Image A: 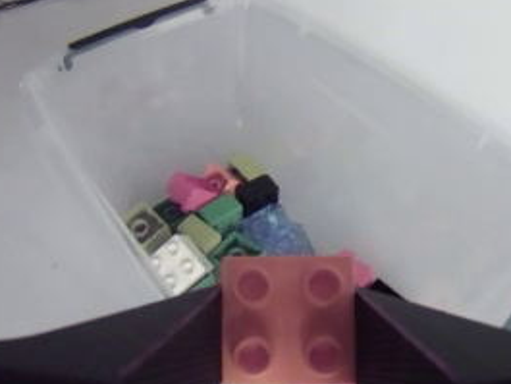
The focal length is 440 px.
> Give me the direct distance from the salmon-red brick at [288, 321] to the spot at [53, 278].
Estimated: 12.4 in.
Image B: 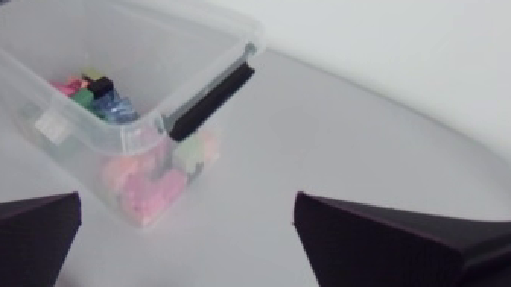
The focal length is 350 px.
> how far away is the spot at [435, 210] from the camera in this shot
The camera is 16.3 in from the spot at [435, 210].
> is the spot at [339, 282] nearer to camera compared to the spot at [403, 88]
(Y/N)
Y
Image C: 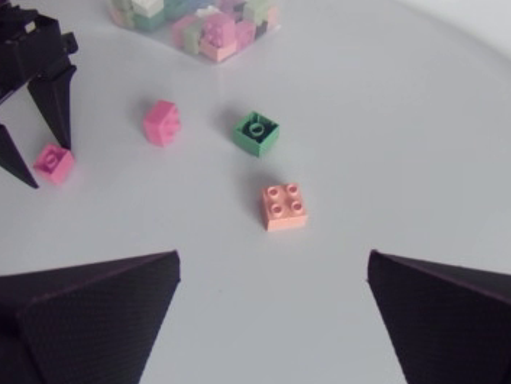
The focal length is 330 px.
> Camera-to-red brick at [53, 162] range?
About 10.8 in.
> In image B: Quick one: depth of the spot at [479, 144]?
Roughly 20.7 in from the viewpoint.
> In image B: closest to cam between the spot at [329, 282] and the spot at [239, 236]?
The spot at [329, 282] is closest.
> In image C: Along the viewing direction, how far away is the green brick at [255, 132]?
I'd say 12.0 in.
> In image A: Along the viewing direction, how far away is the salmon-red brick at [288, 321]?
3.9 in from the camera.
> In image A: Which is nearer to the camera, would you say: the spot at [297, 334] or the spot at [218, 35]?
The spot at [297, 334] is nearer the lens.
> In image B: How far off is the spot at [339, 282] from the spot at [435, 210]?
Estimated: 15.9 in.
